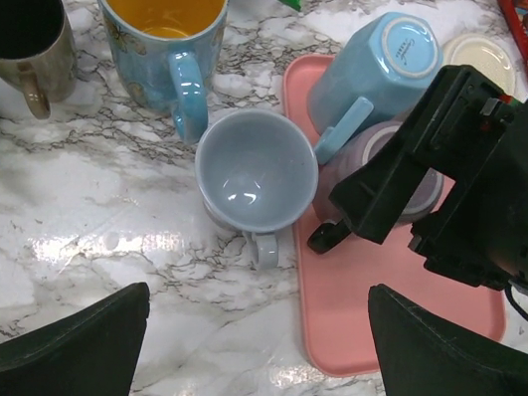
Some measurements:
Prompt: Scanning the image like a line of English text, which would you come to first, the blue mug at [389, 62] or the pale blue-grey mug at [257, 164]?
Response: the pale blue-grey mug

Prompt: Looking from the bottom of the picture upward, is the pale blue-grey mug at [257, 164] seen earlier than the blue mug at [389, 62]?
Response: yes

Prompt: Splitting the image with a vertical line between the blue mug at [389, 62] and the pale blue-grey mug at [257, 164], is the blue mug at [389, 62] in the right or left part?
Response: right

